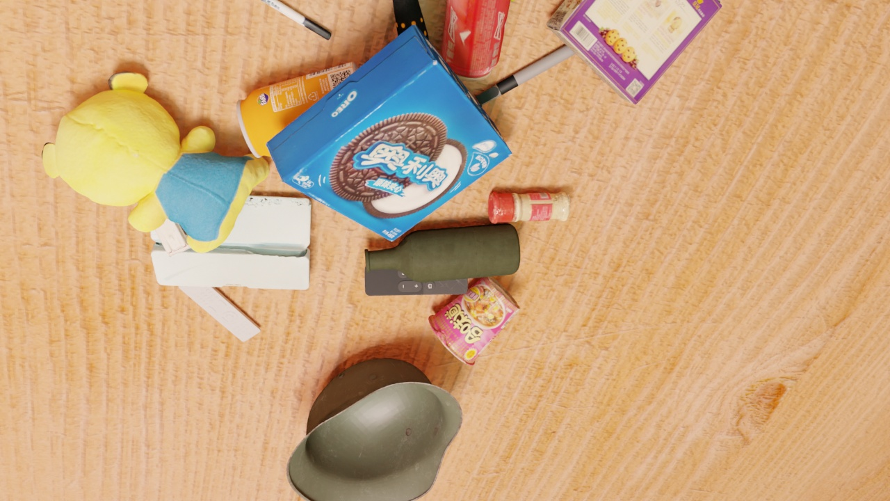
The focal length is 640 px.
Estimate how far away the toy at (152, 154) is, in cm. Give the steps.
Opposite edges: (63, 116), (234, 225)
Physical size across the line of sight ≈ 22.6 cm
Size in pixels = √((234 - 63)² + (225 - 116)²) = 203 px
Distance = focal length × physical size / size in pixels = 640 × 22.6 / 203 = 71.3 cm
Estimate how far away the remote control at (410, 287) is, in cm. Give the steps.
Opposite edges: (364, 282), (468, 282)
Physical size across the line of sight ≈ 14.7 cm
Size in pixels = 468 - 364 = 104 px
Distance = focal length × physical size / size in pixels = 640 × 14.7 / 104 = 90.5 cm
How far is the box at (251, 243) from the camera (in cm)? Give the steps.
Opposite edges: (151, 248), (310, 251)
Physical size across the line of sight ≈ 20.4 cm
Size in pixels = √((310 - 151)² + (251 - 248)²) = 159 px
Distance = focal length × physical size / size in pixels = 640 × 20.4 / 159 = 82.1 cm
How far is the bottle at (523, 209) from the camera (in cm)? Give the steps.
Opposite edges: (487, 207), (570, 207)
Physical size across the line of sight ≈ 11.1 cm
Size in pixels = 570 - 487 = 83 px
Distance = focal length × physical size / size in pixels = 640 × 11.1 / 83 = 85.6 cm
